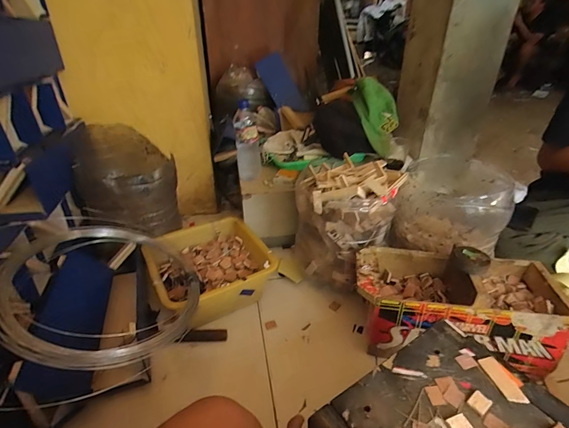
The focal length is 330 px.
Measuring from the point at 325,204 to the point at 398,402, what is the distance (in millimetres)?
422

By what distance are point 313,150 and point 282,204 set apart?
0.778 feet

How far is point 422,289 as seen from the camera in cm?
71.9

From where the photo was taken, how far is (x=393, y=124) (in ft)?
3.451

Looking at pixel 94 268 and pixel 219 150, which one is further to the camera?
pixel 219 150

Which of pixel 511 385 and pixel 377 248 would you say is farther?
pixel 377 248

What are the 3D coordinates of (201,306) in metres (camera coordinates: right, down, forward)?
(-0.177, 0.196, 0.698)

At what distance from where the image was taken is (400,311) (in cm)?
60.9

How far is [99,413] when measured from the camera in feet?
1.935

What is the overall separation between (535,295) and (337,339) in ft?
1.343

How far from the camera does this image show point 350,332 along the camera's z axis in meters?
0.754

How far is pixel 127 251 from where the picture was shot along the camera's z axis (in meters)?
0.800

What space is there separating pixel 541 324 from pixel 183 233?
31.74 inches

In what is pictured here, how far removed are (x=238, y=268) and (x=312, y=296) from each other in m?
0.205

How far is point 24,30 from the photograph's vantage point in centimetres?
66.0

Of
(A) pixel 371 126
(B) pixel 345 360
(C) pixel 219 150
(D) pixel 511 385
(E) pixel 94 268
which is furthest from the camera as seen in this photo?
(C) pixel 219 150

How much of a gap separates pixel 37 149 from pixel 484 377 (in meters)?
0.995

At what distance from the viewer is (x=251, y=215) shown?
3.081 ft

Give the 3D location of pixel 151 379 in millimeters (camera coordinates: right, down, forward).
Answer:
(-262, 324, 643)

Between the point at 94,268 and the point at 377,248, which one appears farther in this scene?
the point at 94,268

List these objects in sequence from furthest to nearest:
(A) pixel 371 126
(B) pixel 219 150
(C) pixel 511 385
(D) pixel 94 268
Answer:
1. (B) pixel 219 150
2. (A) pixel 371 126
3. (D) pixel 94 268
4. (C) pixel 511 385

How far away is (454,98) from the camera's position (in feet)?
3.681

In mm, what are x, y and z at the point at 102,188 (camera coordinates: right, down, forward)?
(-433, -61, 778)
